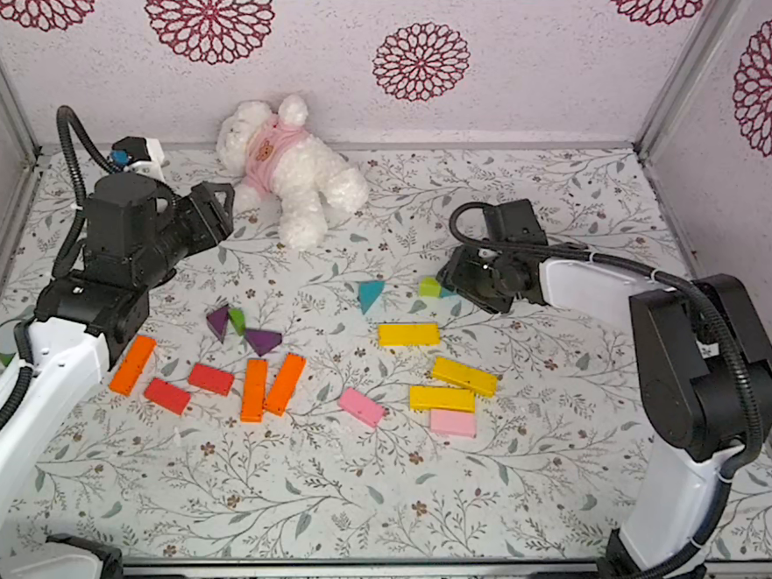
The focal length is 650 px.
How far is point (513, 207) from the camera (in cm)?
81.4
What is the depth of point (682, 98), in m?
1.16
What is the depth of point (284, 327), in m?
1.00
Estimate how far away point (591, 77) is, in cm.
116.1
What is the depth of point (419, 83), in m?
1.19
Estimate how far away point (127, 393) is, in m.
0.93
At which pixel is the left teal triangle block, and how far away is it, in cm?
(370, 290), 103.1 cm
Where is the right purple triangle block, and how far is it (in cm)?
(261, 341), 97.2 cm
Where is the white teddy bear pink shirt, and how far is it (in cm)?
(272, 154), 111.2 cm
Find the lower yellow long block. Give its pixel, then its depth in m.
(420, 397), 0.918 m
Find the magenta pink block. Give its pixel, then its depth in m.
(355, 403), 0.913 m
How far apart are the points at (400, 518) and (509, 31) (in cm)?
78.0
